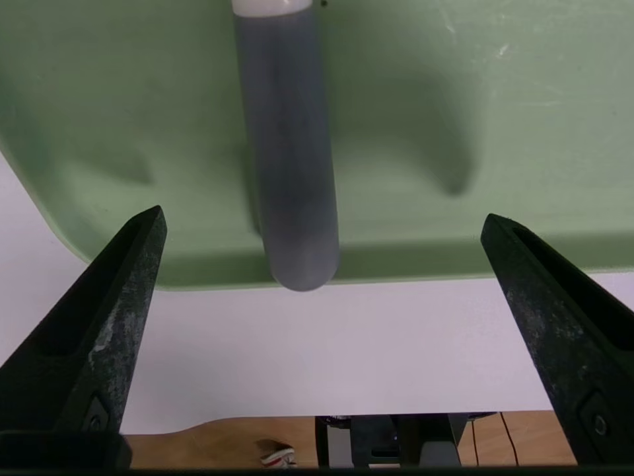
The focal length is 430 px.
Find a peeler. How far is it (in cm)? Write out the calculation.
Location: (287, 152)
Opposite edges: (250, 147), (330, 139)
Span in pixels = √((330 - 250)² + (147 - 139)²) = 80 px
True span ≈ 2.1 cm
Depth = focal length · true span / span in pixels = 430 · 2.1 / 80 = 11.3 cm
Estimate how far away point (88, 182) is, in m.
0.135
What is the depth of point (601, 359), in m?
0.076
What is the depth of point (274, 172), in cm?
11.1
